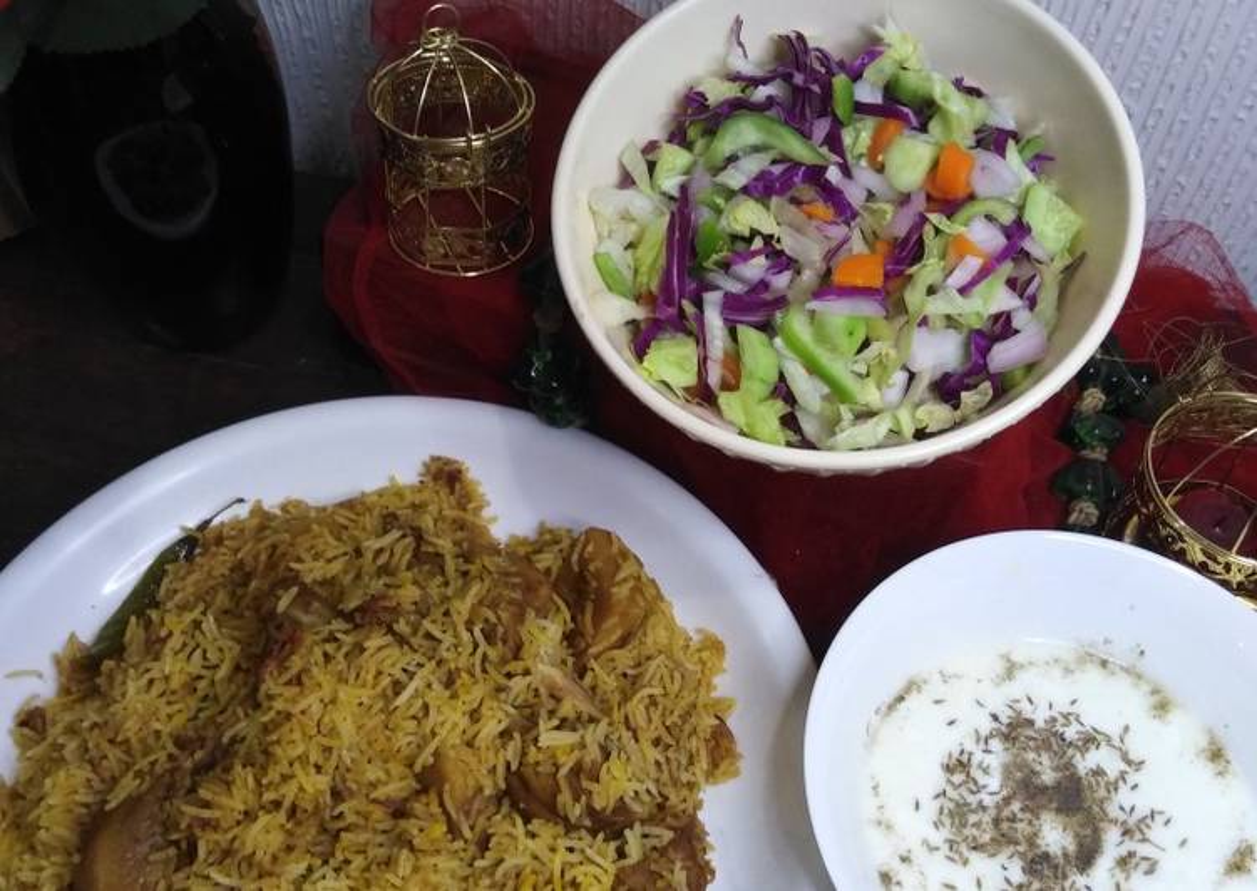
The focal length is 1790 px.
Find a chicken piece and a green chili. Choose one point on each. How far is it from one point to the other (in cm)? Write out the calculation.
Chicken piece: pixel (606, 592), depth ≈ 61.0 cm
Green chili: pixel (148, 588), depth ≈ 62.5 cm
Offset across the image ≈ 16.0 cm
Depth offset = 62.5 − 61.0 = 1.5 cm
Total distance = √(offset across the image² + depth offset²) = √(16.0² + 1.5²) = 16.1 cm
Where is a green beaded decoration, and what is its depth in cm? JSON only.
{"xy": [1102, 434], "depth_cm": 63.8}
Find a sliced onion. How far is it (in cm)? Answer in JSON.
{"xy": [713, 337], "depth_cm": 56.8}
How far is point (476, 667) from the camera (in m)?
0.591
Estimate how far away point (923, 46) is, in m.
0.610
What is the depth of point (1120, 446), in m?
0.659
